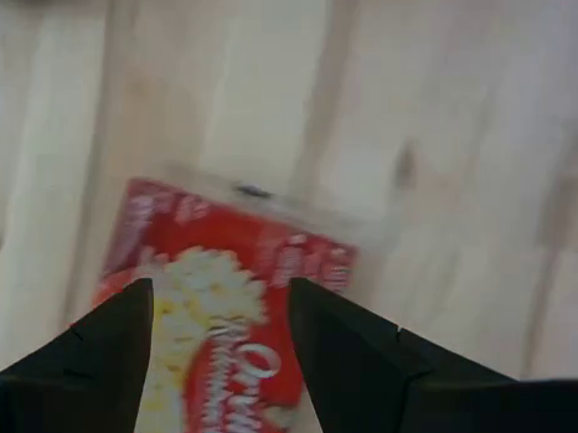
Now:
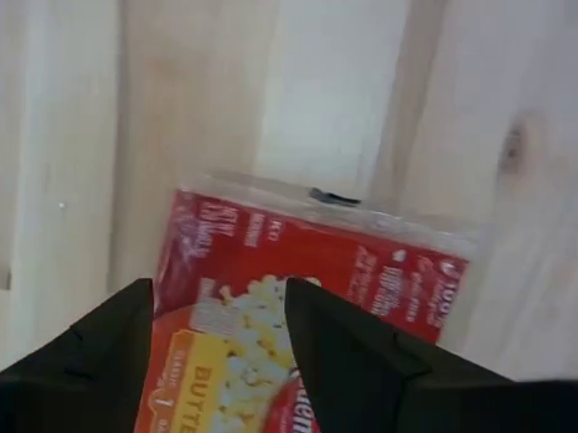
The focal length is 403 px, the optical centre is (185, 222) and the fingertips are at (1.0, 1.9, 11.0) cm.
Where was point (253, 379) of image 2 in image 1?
[180, 334]
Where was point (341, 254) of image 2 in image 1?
[254, 235]
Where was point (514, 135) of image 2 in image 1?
[406, 158]
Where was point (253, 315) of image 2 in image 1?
[182, 280]
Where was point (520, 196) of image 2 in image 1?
[411, 202]
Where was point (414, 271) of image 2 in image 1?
[312, 251]
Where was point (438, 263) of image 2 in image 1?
[332, 248]
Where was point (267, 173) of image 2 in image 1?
[208, 168]
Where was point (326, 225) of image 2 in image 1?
[247, 212]
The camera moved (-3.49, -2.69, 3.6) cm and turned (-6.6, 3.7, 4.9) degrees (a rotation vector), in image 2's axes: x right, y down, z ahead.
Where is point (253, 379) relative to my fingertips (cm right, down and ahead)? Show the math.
Same point in image 1: (180, 334)
Lens distortion: small
With the camera's turn undone = (180, 334) rotated by (6.6, -3.7, -4.9) degrees = (162, 287)
Shift in y = 287 - 379 = -92 px
Pixels from centre = 287 - 222 = 65 px
Depth = (focal length · move down - pixels from centre · move ahead) / shift = (403 · (-2.69) - 65 · 3.6) / (-92) = (-1084.07 - 234) / (-92) = -1318.07 / (-92) = 14.3 cm
Right of the camera = (x - centre x) · depth / focal length = (253 - 185) · 14.3 / 403 = 2.4 cm
Down from the camera = (y - centre y) · depth / focal length = (379 - 222) · 14.3 / 403 = 5.6 cm
Offset = (right, down, depth) - fingertips = (2.4, 5.6, 14.3) - (1.0, 1.9, 11.0) = (1.4, 3.7, 3.3) cm
Between the fingers? no
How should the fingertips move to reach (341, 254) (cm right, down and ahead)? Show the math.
Same point in image 1: (254, 235)
Lens distortion: small
With the camera's turn undone = (254, 235) rotated by (6.6, -3.7, -4.9) degrees = (227, 184)
Shift in x = 227 - 341 = -114 px
Pixels from centre = 227 - 185 = 42 px
Depth = (focal length · move right - pixels from centre · move ahead) / shift = (403 · (-3.49) - 42 · 3.6) / (-114) = (-1406.47 - 151.2) / (-114) = -1557.67 / (-114) = 13.7 cm
Right of the camera = (x - centre x) · depth / focal length = (341 - 185) · 13.7 / 403 = 5.3 cm
Down from the camera = (y - centre y) · depth / focal length = (254 - 222) · 13.7 / 403 = 1.1 cm
Offset = (right, down, depth) - fingertips = (5.3, 1.1, 13.7) - (1.0, 1.9, 11.0) = (4.3, -0.8, 2.7) cm
Between the fingers? no
